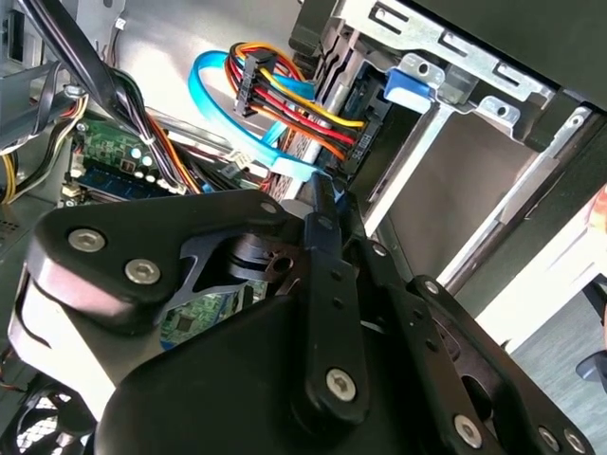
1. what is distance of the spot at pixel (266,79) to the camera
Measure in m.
Looks like 0.143 m.
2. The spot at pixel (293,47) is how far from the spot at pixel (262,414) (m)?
Roughly 0.104 m in a straight line.
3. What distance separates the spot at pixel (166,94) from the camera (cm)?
29.0 cm.
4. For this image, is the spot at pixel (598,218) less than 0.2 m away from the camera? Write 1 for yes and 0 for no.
0
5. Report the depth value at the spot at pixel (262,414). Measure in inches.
The camera is 2.4 in from the spot at pixel (262,414).
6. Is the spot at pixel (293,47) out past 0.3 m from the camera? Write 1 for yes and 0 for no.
0
